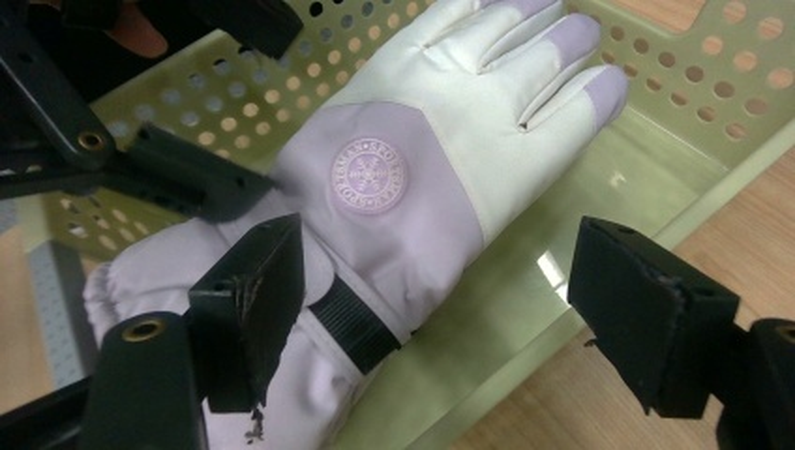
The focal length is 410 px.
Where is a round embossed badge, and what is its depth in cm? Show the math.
Location: (368, 171)
Endpoints: (332, 176), (405, 176)
Apparent size = 405 - 332 = 73 px
Real size ≈ 2.8 cm
Distance = focal length · real size / apparent size = 410 · 2.8 / 73 = 15.7 cm
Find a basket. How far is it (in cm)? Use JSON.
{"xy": [702, 130], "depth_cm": 20.8}
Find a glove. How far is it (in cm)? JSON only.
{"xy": [471, 111], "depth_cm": 16.0}
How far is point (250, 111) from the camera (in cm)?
24.1
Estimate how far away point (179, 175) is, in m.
0.124
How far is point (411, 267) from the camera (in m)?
0.146
